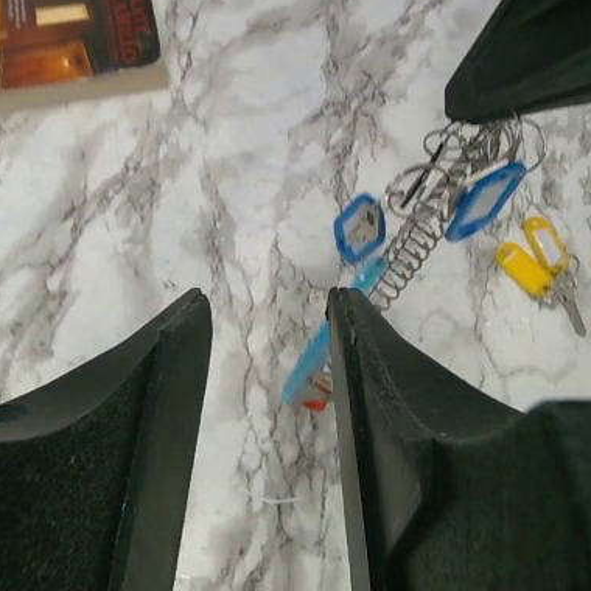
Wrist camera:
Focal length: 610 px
If the gripper closed right now aiming at the book, on which side of the gripper, from the camera's view, would the book be left behind, right or left?
[a] right
[b] left

b

Sideways bump of the book with the gripper: leading edge is left or right, camera view?
[a] left
[b] right

a

If rows were numbered upward starting from the bottom edge, which of the book or the blue tag at (478, 206) would be in a lower-numbered row?
[a] the blue tag
[b] the book

a

If the blue tag at (478, 206) is the target, which direction of camera turn would worsen the aim, left or right?
[a] right
[b] left

b

Using a camera frame where z increases straight out from the lens, is the z value of the book larger than that of the blue tag at (478, 206)?
[a] yes
[b] no

a

